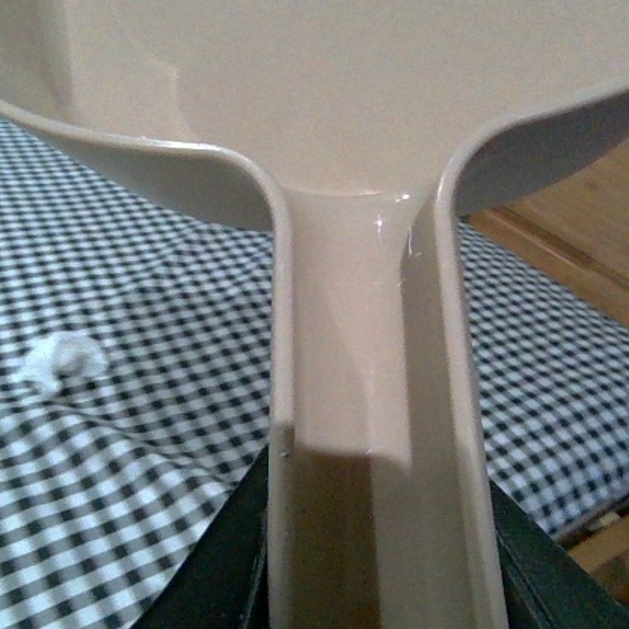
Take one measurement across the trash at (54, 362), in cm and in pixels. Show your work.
True span ≈ 7.3 cm
Opposite edges: (14, 381), (97, 343)
Span in pixels = √((97 − 14)² + (381 − 343)²) = 91 px
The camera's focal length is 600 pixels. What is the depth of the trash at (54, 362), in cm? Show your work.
Depth = focal length × true span / span in pixels = 600 × 7.3 / 91 = 48.1 cm
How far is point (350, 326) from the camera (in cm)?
10.3
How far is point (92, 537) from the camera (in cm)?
36.0
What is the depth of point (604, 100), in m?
0.093
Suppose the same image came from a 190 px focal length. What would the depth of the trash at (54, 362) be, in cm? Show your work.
Depth = focal length × true span / span in pixels = 190 × 7.3 / 91 = 15.2 cm
